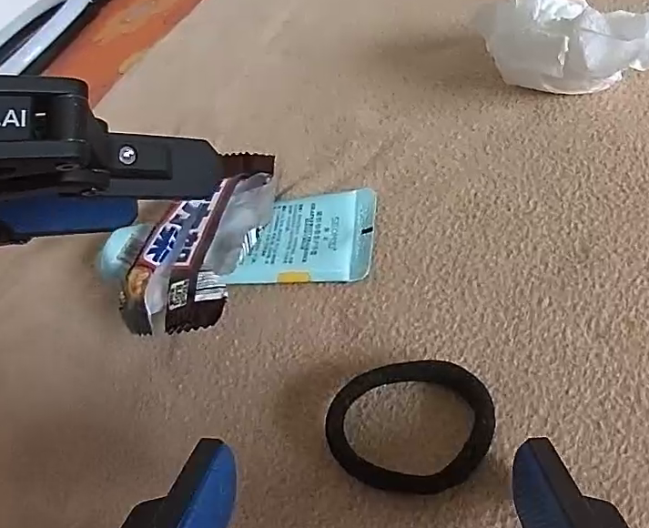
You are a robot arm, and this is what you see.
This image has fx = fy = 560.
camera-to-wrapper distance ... 6.8 inches
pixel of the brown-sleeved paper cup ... can't see any brown-sleeved paper cup
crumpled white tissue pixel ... [572, 40]
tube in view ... yes
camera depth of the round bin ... not in view
